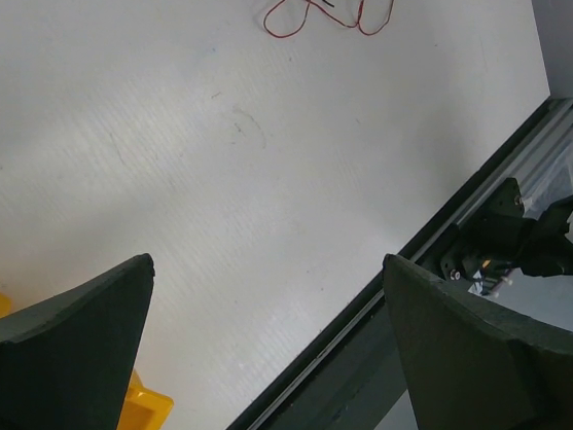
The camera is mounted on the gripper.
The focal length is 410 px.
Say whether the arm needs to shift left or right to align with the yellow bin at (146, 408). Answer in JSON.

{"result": "left"}

